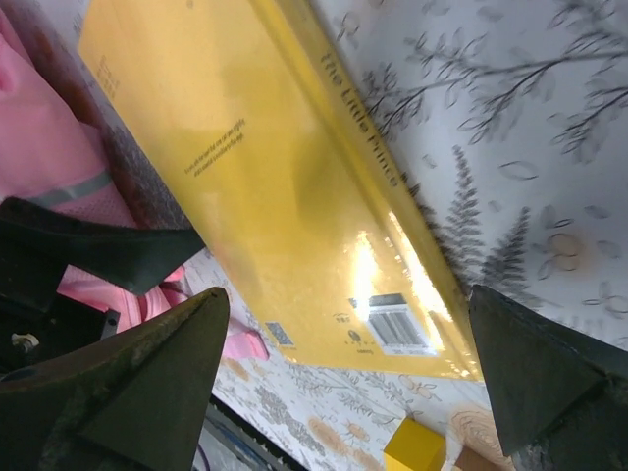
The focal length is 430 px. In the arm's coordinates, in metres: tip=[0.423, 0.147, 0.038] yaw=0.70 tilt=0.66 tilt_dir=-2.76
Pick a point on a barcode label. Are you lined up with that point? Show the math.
Barcode label: at (393, 324)
Going straight down, the gripper lands at: (379, 262)
Error right in the picture ≈ 0.008 m
Error up in the picture ≈ -0.031 m
Picture right, in the arm's axes = (cos(yaw), sin(yaw)) = (cos(0.70), sin(0.70)) = (0.765, 0.644)
Picture up, in the arm's axes = (-sin(yaw), cos(yaw)) = (-0.644, 0.765)
Move = error right * picture right + error up * picture up = 0.008 * (0.765, 0.644) + (-0.031) * (-0.644, 0.765) = (0.026, -0.019) m
Goal = tip + move = (0.423, 0.147) + (0.026, -0.019) = (0.449, 0.128) m
Length of the move = sqrt(0.026^2 + (-0.019)^2) = 0.032 m
Lined up (within 0.02 m)? 0.032 >= 0.02, so no
